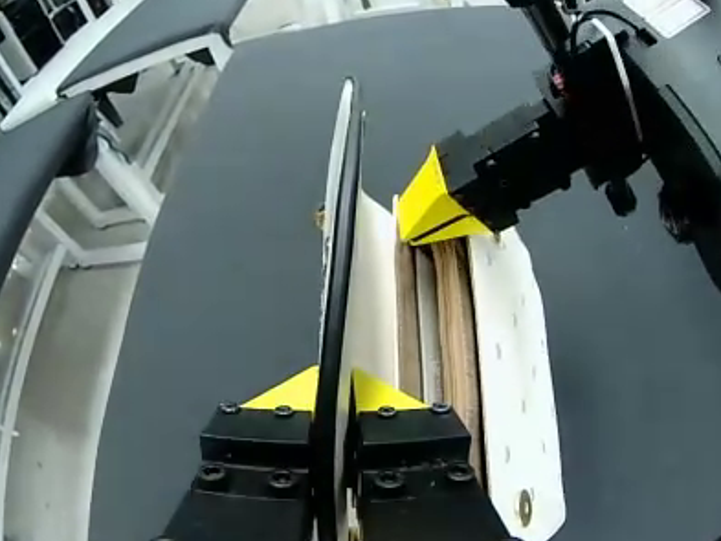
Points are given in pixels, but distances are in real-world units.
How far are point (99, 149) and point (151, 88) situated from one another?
1.82 metres

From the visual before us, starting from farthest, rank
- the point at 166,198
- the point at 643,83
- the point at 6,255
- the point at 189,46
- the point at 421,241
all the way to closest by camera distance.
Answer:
the point at 189,46 > the point at 6,255 > the point at 166,198 > the point at 421,241 > the point at 643,83

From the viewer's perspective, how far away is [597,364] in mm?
276

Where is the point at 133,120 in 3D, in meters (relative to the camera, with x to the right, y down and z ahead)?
(-1.485, -0.964, 2.088)

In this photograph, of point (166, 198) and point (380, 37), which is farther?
point (380, 37)

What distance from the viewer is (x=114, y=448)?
302 mm

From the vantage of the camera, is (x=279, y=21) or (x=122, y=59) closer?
(x=122, y=59)

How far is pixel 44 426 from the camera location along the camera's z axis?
43.07 inches

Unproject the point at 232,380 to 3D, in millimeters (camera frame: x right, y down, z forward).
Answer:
(-114, 101, 328)

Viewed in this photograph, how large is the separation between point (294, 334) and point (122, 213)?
1669 mm

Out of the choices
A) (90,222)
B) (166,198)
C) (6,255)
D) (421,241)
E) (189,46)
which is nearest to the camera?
(421,241)

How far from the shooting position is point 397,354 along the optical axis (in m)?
0.16

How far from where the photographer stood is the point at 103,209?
64.39 inches

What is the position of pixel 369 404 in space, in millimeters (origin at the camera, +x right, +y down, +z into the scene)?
(3, 36, 99)

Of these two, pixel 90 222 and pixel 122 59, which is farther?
pixel 90 222

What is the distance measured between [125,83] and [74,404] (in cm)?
122.8

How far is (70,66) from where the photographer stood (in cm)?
108.5

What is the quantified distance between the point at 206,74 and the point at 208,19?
1.61m

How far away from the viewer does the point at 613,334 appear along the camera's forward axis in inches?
11.21

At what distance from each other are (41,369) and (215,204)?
1546 mm

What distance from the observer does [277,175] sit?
0.46 m

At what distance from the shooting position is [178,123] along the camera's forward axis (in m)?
1.97

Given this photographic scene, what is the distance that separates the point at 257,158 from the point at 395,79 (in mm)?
236
